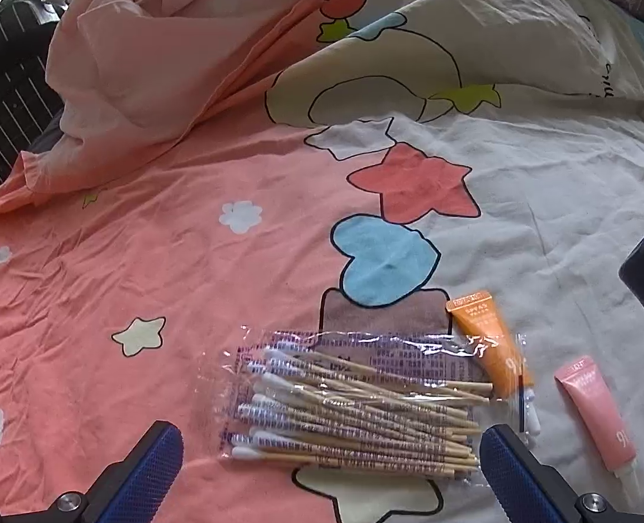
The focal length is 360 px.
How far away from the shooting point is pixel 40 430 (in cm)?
14.8

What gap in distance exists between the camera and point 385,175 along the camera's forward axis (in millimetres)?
235

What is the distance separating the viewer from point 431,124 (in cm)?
27.1

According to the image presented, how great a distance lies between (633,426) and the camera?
0.109 meters

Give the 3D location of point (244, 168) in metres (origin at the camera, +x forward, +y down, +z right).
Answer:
(0.260, -0.070, -0.057)

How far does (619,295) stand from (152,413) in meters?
0.258

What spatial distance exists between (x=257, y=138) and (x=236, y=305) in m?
0.160

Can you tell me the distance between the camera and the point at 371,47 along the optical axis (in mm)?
270

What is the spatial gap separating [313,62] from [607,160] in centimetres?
26.2

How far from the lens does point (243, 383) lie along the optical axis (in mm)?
154

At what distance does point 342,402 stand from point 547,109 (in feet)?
1.067

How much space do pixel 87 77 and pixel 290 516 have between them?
0.388 metres

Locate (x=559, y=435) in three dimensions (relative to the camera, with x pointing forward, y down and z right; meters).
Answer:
(0.118, 0.070, 0.103)

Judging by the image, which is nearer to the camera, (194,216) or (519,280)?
(519,280)

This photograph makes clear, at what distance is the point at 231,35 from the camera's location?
27.1 centimetres

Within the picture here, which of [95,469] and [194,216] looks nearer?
[95,469]

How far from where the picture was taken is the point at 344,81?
0.304 m

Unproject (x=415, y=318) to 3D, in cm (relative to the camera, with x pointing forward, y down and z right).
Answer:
(16.5, 2.6, 4.4)

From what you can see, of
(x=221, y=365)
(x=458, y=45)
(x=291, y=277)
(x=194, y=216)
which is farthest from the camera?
(x=458, y=45)

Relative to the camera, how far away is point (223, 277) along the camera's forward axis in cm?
19.8

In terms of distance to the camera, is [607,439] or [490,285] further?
[490,285]

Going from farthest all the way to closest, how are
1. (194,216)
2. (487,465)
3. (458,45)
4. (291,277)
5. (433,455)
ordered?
(458,45)
(194,216)
(291,277)
(433,455)
(487,465)

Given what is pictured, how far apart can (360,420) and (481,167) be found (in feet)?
0.611
